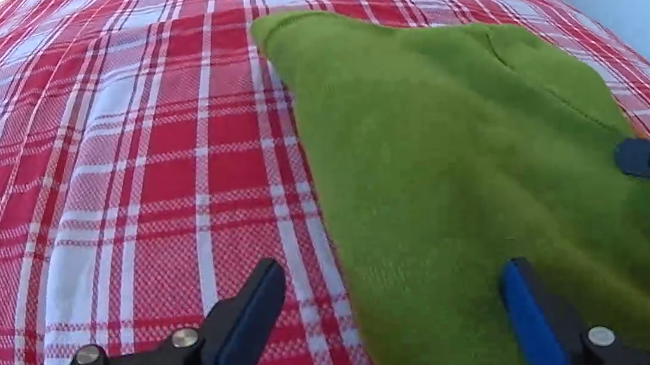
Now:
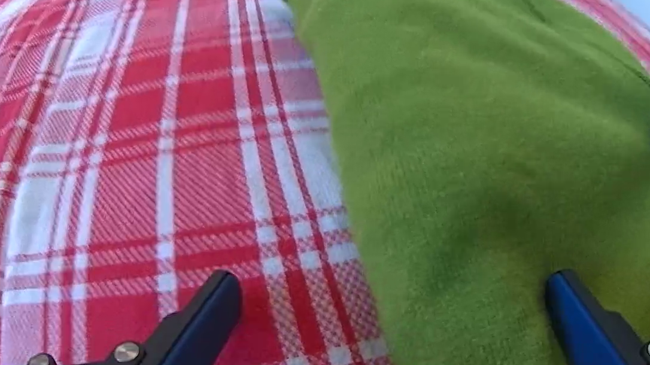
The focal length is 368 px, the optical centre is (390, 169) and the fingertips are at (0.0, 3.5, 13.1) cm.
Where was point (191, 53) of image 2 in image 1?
[217, 120]
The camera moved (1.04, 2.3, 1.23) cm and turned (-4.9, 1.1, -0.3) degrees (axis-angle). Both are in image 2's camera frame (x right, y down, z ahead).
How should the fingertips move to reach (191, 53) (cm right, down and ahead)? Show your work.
In image 1: (217, 120)
Lens distortion: too large to triangulate
Estimated depth: about 20.0 cm
Right of the camera: about -12.6 cm
Down from the camera: about -7.3 cm
Offset = (right, down, depth) - fingertips = (-12.6, -7.3, 20.0) - (0.0, 3.5, 13.1) = (-12.6, -10.8, 6.9) cm
Between the fingers? no
